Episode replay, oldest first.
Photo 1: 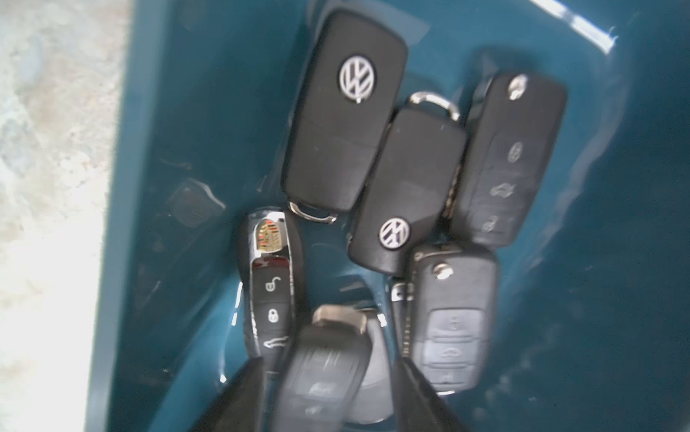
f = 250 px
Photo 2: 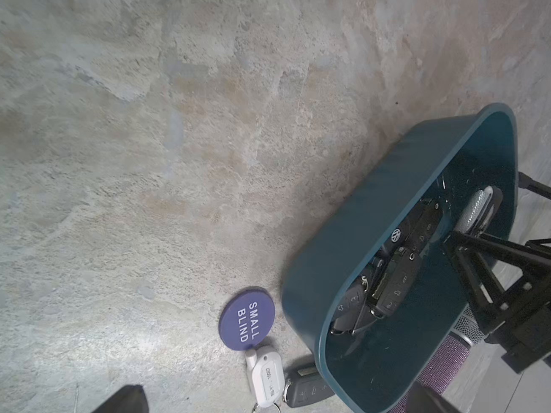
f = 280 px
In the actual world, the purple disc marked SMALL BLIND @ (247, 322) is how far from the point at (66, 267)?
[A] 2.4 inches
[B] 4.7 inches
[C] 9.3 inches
B

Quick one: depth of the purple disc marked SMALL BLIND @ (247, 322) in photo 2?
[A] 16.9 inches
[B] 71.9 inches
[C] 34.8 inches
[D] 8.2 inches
D

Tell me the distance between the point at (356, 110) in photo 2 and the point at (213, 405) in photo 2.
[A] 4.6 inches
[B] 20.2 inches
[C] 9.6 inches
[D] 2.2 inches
C

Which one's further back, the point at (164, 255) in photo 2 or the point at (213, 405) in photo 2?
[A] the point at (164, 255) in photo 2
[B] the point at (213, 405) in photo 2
B

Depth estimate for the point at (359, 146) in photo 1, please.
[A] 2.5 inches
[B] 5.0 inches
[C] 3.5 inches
C

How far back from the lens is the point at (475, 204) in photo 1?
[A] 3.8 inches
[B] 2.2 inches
A

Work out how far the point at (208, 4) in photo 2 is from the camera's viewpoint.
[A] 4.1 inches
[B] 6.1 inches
B

